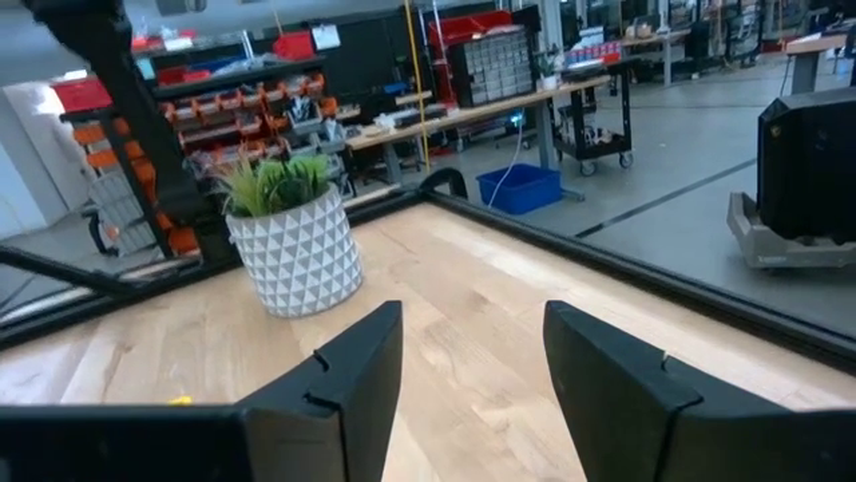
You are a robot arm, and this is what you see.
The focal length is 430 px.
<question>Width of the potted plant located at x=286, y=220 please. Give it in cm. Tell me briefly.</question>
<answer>Probably around 12.3cm.</answer>
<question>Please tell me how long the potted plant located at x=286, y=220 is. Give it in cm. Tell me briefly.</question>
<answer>I'd guess 17.9cm.</answer>
